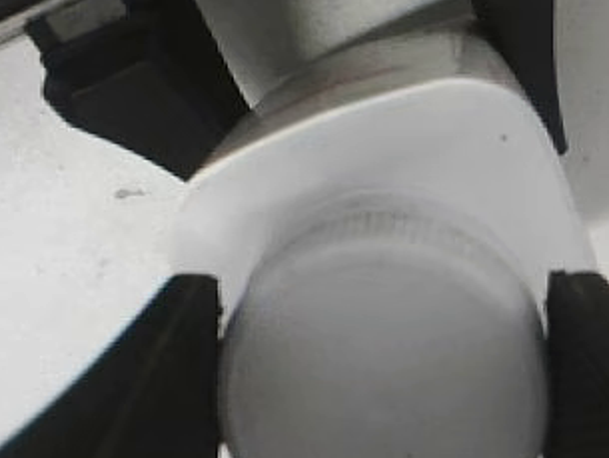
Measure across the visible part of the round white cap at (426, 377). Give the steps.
Actual span ≈ 3.5 cm
Edges: (222, 377), (546, 377)
Apparent span = 546 − 222 = 324 px
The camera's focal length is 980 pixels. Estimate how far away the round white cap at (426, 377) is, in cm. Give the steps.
Distance from the camera = focal length × actual span / apparent span = 980 × 3.5 / 324 = 10.6 cm
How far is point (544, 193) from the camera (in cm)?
13.3
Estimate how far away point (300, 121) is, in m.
0.137
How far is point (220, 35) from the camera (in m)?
0.233
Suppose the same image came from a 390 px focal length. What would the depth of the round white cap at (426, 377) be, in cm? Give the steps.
Distance from the camera = focal length × actual span / apparent span = 390 × 3.5 / 324 = 4.2 cm
